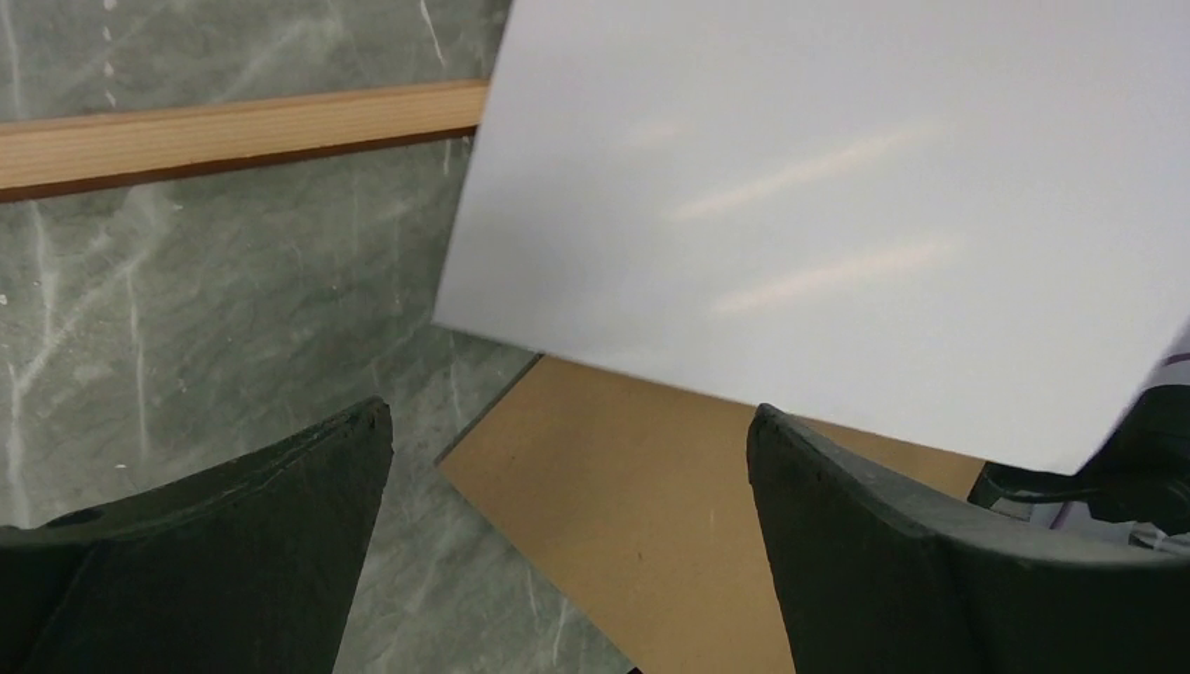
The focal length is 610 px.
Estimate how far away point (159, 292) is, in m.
0.192
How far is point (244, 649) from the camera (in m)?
0.086
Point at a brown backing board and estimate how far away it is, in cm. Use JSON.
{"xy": [601, 469], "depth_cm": 28.1}
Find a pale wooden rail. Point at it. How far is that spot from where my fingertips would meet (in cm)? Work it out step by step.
Where the fingertips would meet: pixel (568, 412), depth ~ 14.9 cm
Pale wooden rail: pixel (97, 150), depth ~ 17.2 cm
Forward = object depth - fingertip depth = 17.2 - 14.9 = 2.3 cm
Right of the fingertips ~ -13.6 cm
Down from the fingertips ~ -7.2 cm
Distance = sqrt(forward**2 + right**2 + down**2) = sqrt(2.3**2 + (-13.6)**2 + (-7.2)**2) = 15.6 cm
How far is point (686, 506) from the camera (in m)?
0.307
